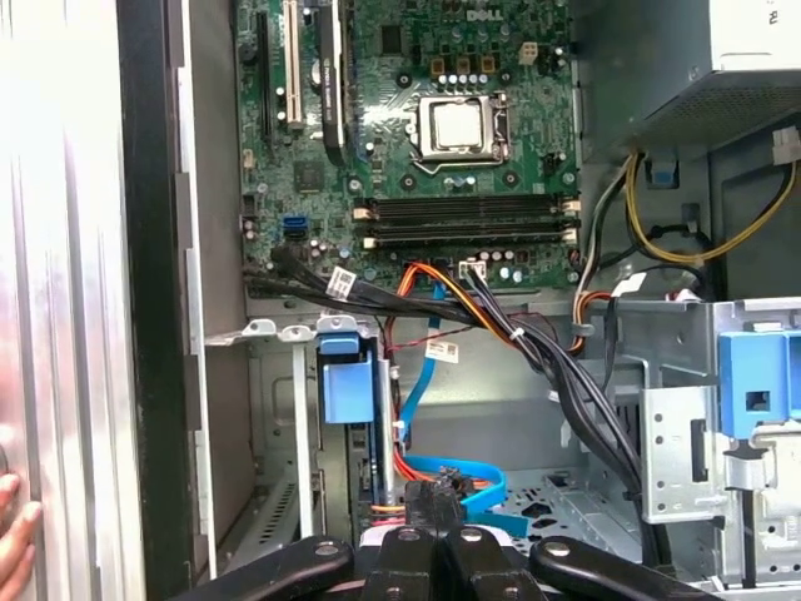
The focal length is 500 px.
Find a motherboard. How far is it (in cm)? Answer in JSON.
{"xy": [407, 137], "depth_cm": 36.0}
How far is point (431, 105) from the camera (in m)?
0.357
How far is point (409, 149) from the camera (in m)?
0.360
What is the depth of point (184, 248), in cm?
20.5
